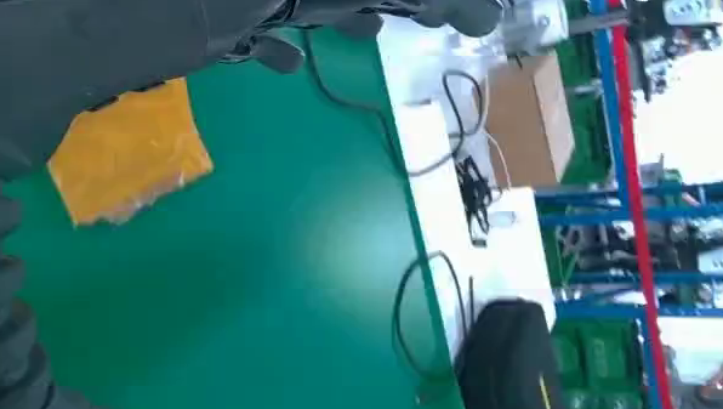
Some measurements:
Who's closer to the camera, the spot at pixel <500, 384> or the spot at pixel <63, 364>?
the spot at pixel <63, 364>

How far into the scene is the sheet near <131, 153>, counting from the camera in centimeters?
36.1 cm

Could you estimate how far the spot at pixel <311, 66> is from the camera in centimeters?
56.8 cm

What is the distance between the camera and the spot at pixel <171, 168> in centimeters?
37.8 cm

